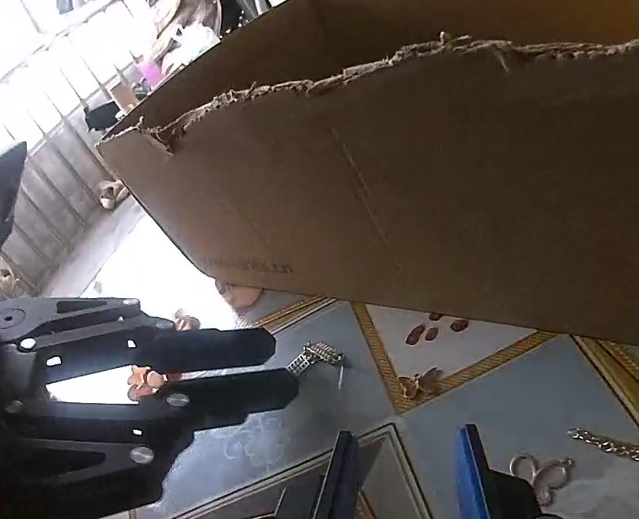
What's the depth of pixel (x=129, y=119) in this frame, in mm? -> Roughly 256 mm from the viewpoint.
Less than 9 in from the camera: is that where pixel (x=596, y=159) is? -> Yes
